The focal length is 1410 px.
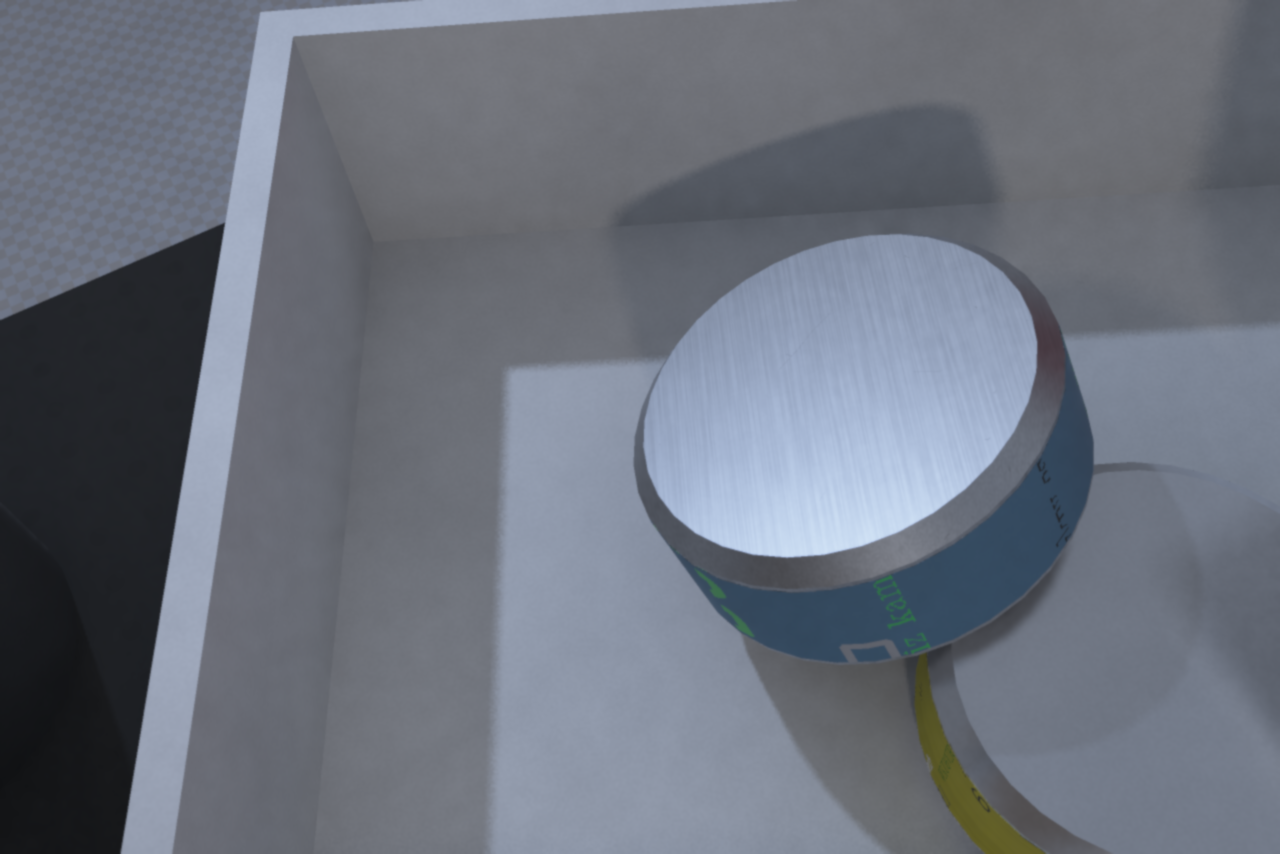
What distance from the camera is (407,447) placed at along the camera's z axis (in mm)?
334

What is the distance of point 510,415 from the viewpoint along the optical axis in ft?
1.104

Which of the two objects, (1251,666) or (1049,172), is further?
(1049,172)

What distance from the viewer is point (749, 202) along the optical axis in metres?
0.355

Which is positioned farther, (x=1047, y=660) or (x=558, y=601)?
(x=558, y=601)

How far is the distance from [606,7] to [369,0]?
1088 mm

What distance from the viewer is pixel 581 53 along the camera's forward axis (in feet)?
1.017

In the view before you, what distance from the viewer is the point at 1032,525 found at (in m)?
0.247

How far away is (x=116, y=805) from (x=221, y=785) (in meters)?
0.075

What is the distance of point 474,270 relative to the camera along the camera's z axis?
0.359m

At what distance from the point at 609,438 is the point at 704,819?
0.300 feet

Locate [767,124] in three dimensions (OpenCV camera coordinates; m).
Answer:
(0.030, -0.071, 0.331)

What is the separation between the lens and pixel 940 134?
1.097 ft

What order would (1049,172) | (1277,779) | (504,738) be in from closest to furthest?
(1277,779) < (504,738) < (1049,172)

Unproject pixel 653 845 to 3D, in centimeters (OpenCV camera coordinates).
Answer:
(0.3, 8.4, 28.3)

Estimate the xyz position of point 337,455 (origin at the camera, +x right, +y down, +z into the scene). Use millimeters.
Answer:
(-69, 6, 321)

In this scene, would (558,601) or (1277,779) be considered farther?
(558,601)

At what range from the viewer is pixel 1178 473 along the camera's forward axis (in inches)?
10.90

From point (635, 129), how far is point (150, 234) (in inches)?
37.84

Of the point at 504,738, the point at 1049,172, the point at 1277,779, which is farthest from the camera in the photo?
the point at 1049,172

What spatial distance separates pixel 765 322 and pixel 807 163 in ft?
0.245

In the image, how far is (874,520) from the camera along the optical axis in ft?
0.794

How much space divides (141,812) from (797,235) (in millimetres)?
210
